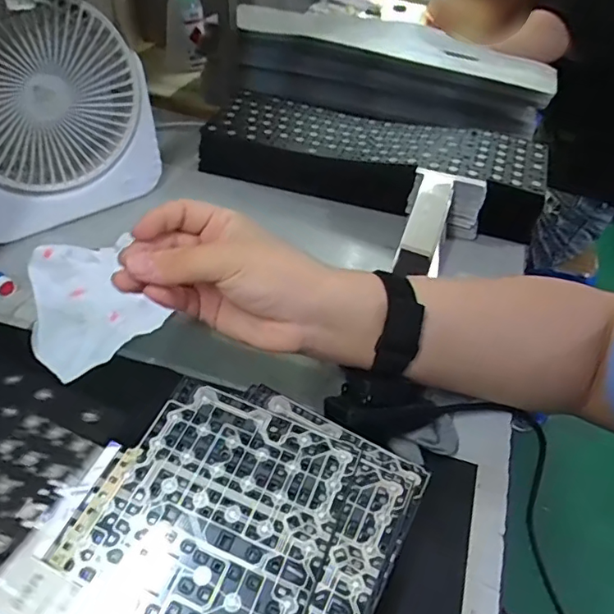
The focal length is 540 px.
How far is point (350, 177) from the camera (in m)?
0.574
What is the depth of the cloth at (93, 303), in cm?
43.7
